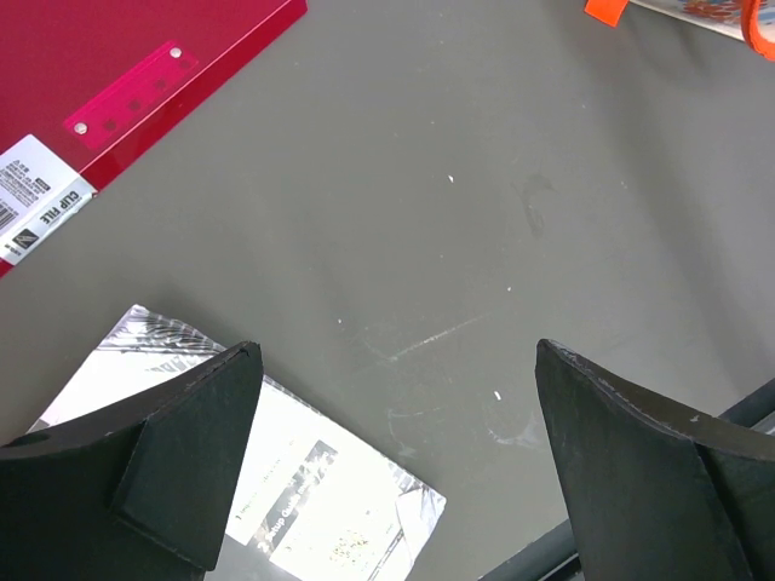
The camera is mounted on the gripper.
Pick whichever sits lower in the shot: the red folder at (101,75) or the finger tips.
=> In the shot, the finger tips appear lower than the red folder at (101,75).
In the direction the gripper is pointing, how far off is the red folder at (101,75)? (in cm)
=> Close to 24.3cm.
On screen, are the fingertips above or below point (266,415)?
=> The fingertips appear above point (266,415) in the 2D image.
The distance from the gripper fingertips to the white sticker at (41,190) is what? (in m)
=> Distance is 0.291m.
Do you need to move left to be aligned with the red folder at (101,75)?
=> yes
